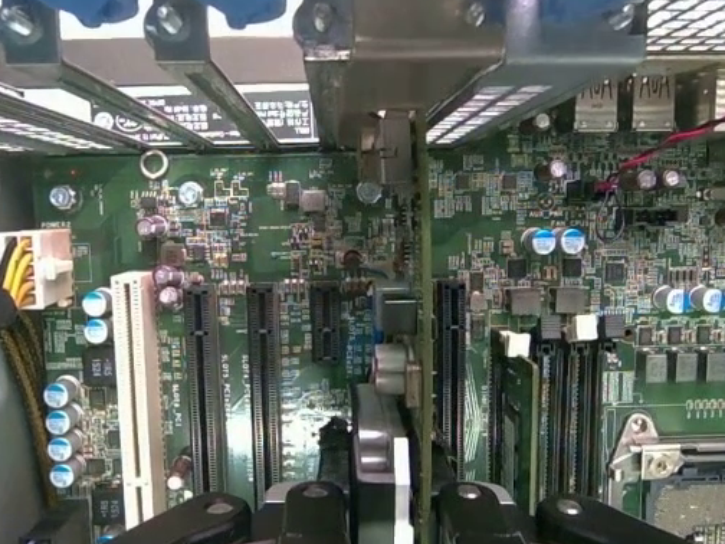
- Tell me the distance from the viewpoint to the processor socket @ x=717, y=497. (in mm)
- 201mm from the camera.
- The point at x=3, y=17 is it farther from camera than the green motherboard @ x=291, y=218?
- No.
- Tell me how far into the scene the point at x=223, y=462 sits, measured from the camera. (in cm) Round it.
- Roughly 19cm from the viewpoint.
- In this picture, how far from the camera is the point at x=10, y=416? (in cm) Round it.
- It's 18cm away.
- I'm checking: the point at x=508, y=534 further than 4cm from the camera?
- Yes.
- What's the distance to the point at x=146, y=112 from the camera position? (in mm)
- I'd estimate 118mm.
